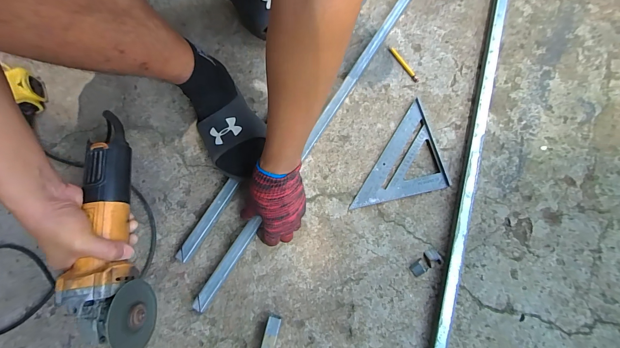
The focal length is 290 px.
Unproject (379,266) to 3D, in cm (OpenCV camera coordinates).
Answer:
(11.5, 15.5, 48.1)

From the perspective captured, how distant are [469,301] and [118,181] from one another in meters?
0.557

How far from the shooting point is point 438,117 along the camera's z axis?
1.817 feet

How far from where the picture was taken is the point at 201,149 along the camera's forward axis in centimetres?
55.9

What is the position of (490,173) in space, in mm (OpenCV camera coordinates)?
(324, 0, 518)

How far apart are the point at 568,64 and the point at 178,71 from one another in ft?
2.343

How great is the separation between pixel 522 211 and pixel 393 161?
0.759ft

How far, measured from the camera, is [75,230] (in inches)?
13.23

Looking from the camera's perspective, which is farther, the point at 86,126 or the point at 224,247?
the point at 86,126

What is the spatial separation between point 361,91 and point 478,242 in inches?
13.62

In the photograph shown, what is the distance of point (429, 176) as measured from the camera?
51.5 cm

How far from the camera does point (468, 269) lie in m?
0.472

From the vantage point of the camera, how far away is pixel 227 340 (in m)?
0.459

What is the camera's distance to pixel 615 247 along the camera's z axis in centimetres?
47.1

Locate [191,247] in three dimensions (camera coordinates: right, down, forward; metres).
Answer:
(-0.201, 0.125, 0.487)

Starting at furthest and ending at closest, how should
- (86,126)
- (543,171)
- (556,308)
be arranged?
(86,126), (543,171), (556,308)

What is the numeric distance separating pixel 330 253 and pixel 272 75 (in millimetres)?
307

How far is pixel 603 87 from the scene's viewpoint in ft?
1.804

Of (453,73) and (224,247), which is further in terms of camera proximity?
(453,73)

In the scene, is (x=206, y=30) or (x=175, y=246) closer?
(x=175, y=246)

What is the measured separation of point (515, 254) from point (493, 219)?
6.2 cm

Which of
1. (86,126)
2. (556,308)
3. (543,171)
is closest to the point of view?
(556,308)

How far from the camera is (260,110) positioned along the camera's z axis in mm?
581
